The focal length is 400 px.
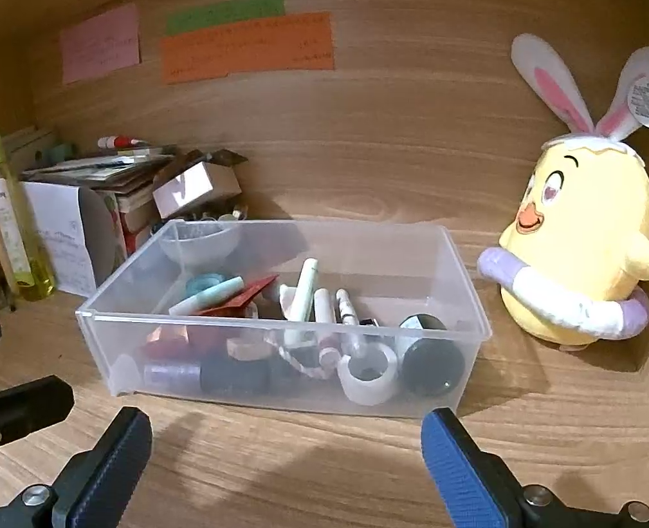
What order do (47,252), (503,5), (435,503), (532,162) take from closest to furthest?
(435,503) → (503,5) → (532,162) → (47,252)

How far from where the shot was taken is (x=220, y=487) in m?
0.20

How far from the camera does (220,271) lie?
379mm

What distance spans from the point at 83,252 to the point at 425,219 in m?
0.36

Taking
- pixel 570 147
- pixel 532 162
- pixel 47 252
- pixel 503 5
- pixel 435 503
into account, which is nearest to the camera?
pixel 435 503

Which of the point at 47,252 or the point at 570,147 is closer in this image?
the point at 570,147

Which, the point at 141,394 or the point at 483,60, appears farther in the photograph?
the point at 483,60

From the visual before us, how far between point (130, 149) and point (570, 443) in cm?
52.4

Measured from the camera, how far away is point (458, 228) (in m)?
0.42

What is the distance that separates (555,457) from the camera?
0.20 metres

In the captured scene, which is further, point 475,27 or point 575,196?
point 475,27

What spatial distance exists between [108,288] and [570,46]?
46.5cm

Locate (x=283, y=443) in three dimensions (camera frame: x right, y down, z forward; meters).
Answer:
(-0.024, 0.111, 0.228)

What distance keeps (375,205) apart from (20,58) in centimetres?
57.2

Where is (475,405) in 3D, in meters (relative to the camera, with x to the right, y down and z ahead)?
(0.108, 0.096, 0.252)

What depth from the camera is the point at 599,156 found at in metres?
0.24

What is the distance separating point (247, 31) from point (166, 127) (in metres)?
0.16

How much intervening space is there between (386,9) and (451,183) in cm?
19.1

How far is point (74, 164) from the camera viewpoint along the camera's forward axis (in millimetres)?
383

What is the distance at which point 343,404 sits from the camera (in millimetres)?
243

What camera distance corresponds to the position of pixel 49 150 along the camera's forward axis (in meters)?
0.46

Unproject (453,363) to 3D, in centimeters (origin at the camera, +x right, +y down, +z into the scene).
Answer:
(7.6, 5.6, 21.7)

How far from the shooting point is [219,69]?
40.1 centimetres
